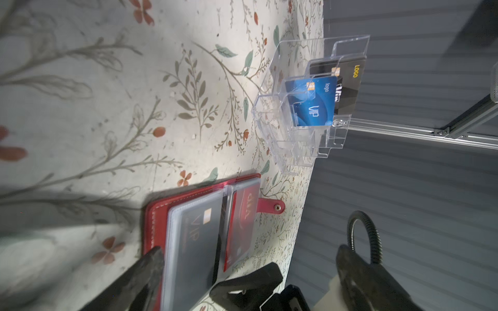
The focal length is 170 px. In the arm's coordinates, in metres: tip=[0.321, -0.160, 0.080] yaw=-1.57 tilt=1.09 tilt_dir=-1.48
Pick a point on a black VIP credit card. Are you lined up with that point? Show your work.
Black VIP credit card: pixel (197, 236)
Going straight down, the gripper lands at: (182, 221)
Gap right in the image ≈ 0.011 m
Gap up in the image ≈ -0.021 m
Image right, in the arm's axes = (cos(yaw), sin(yaw)) = (cos(-1.57), sin(-1.57)) = (0.001, -1.000)
Image up, in the arm's axes = (-sin(yaw), cos(yaw)) = (1.000, 0.001)
Move = gap right × image right + gap up × image up = 0.011 × (0.001, -1.000) + (-0.021) × (1.000, 0.001) = (-0.021, -0.011) m
New position = tip + move = (0.321, -0.160) + (-0.021, -0.011) = (0.300, -0.171) m
Distance to move = √((-0.021)² + (-0.011)²) = 0.024 m
Lined up (within 0.02 m)? 0.024 ≥ 0.02, so no
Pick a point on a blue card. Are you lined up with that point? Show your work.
Blue card: pixel (313, 103)
Going straight down, the gripper lands at: (182, 221)
Gap right in the image ≈ 0.172 m
Gap up in the image ≈ 0.057 m
Image right, in the arm's axes = (cos(yaw), sin(yaw)) = (cos(-1.57), sin(-1.57)) = (0.001, -1.000)
Image up, in the arm's axes = (-sin(yaw), cos(yaw)) = (1.000, 0.001)
Move = gap right × image right + gap up × image up = 0.172 × (0.001, -1.000) + 0.057 × (1.000, 0.001) = (0.057, -0.172) m
New position = tip + move = (0.321, -0.160) + (0.057, -0.172) = (0.378, -0.332) m
Distance to move = √(0.057² + (-0.172)²) = 0.181 m
Lined up (within 0.02 m)? 0.181 ≥ 0.02, so no
